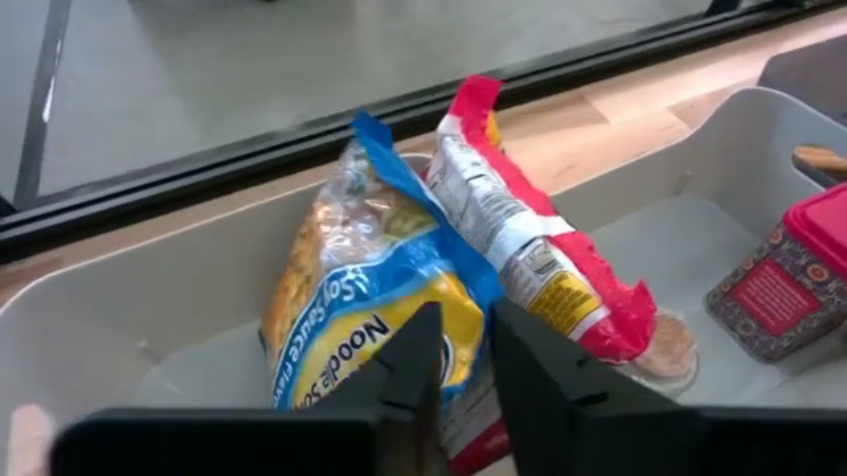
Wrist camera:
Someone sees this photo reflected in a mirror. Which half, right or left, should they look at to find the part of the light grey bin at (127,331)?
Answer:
right
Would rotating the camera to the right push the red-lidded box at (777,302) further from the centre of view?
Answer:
no
